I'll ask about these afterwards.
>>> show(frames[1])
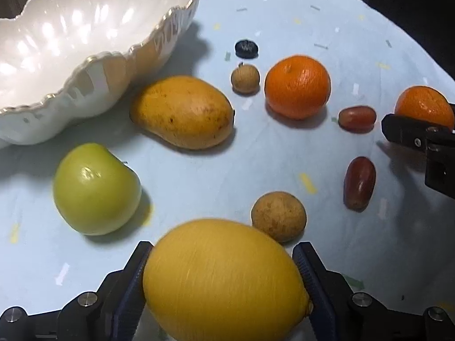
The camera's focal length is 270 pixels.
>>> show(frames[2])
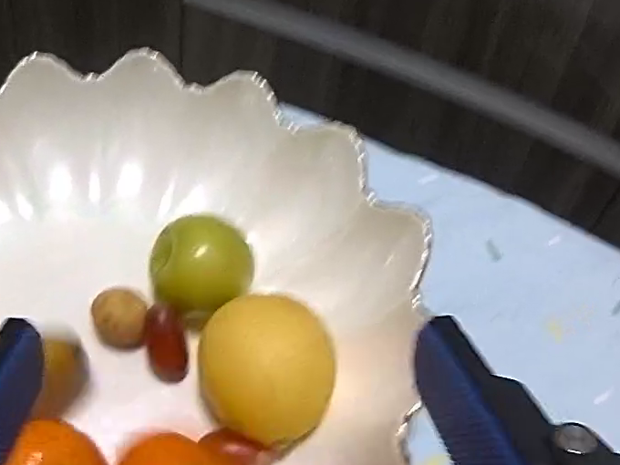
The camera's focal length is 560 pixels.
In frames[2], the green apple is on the left.
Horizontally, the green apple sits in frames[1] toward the left.
